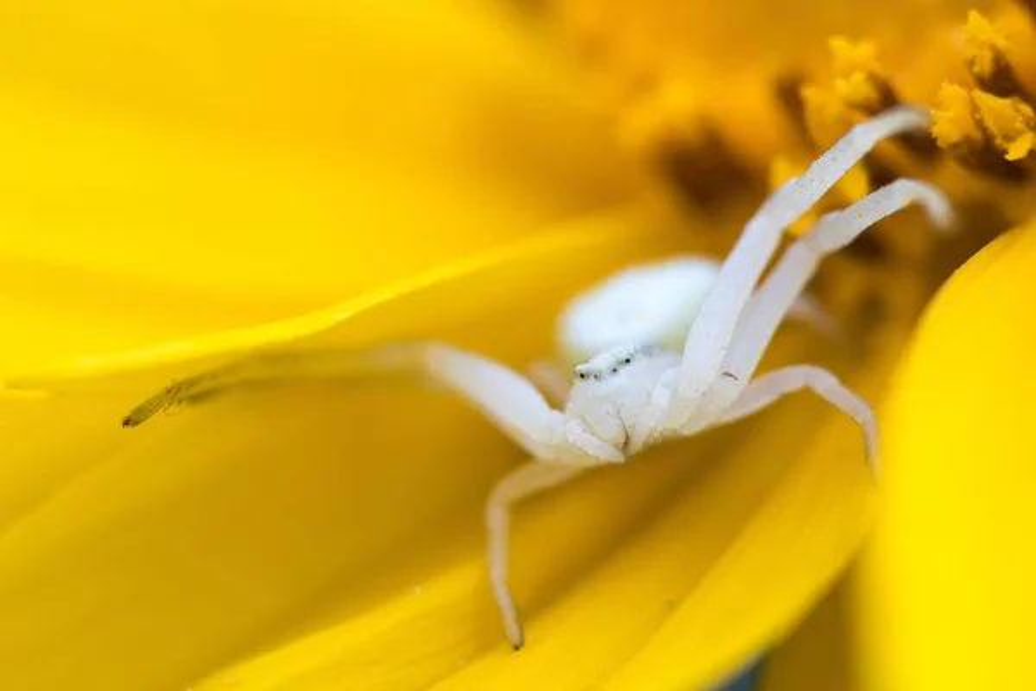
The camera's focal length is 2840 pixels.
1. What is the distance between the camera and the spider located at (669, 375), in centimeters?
The distance between the camera and the spider located at (669, 375) comes out to 6 cm.
